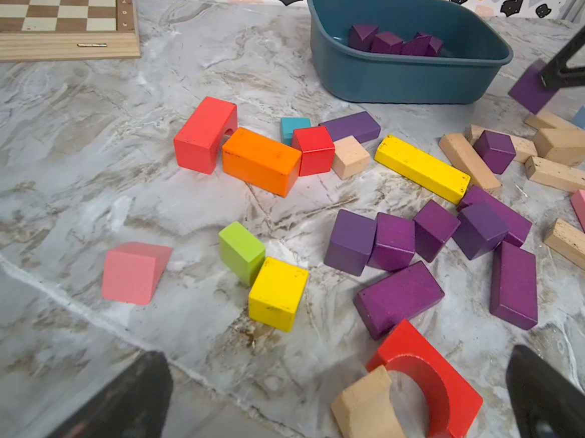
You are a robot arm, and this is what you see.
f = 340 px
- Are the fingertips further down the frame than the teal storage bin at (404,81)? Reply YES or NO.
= YES
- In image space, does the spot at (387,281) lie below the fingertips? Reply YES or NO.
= NO
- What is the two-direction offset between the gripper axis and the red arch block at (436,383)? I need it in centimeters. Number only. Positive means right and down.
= 5.4, 9.5
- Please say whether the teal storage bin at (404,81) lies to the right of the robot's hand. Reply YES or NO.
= YES
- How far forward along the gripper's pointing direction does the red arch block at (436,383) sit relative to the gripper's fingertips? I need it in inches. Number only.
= 2.2
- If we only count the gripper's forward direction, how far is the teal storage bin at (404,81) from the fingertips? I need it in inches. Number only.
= 12.5
